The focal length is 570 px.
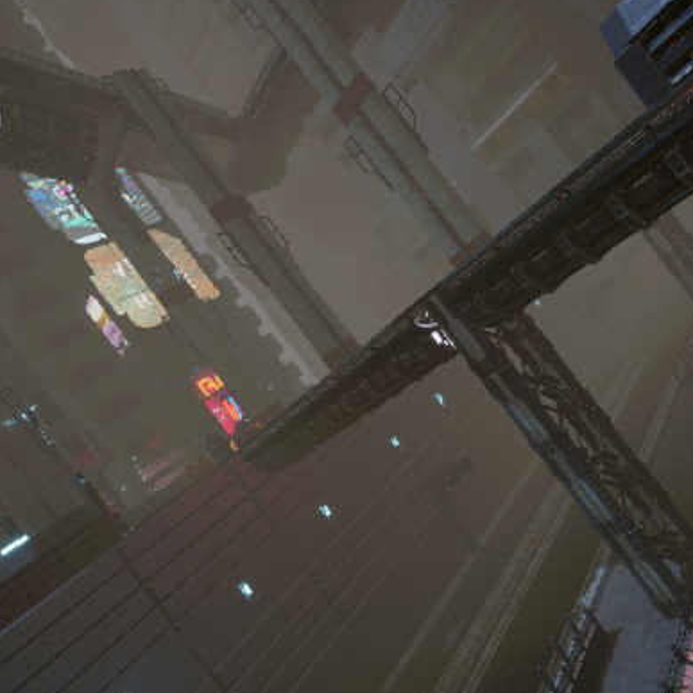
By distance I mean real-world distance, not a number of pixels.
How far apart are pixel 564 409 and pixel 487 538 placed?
1472 centimetres

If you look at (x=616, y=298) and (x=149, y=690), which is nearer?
(x=149, y=690)

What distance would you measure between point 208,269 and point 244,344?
6516mm

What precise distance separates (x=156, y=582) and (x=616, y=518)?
16.0 metres

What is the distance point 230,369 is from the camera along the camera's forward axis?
3290 centimetres

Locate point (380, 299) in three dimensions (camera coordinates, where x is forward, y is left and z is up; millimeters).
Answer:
(63621, -3516, 4713)

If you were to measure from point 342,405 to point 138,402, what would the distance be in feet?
76.2

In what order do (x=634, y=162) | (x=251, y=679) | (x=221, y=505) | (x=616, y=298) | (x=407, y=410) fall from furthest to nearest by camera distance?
(x=616, y=298), (x=407, y=410), (x=221, y=505), (x=251, y=679), (x=634, y=162)

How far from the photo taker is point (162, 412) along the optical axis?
3831cm

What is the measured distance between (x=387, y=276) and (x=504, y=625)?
141ft

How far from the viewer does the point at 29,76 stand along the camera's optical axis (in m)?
27.1

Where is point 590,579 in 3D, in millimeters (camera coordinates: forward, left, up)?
(21455, -9170, -8901)

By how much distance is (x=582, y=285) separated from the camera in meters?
55.3

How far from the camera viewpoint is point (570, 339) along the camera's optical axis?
161 feet

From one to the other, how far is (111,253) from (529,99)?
92.2 ft

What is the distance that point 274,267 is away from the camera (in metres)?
28.2

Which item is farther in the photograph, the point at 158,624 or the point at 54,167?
the point at 54,167

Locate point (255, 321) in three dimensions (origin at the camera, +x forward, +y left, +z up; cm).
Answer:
(4793, 775, 186)

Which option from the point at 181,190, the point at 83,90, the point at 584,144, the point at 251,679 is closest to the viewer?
the point at 251,679

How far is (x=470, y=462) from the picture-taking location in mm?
28590

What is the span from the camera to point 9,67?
26.6 metres

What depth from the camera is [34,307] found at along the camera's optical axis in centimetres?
3788

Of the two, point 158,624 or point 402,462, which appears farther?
point 402,462
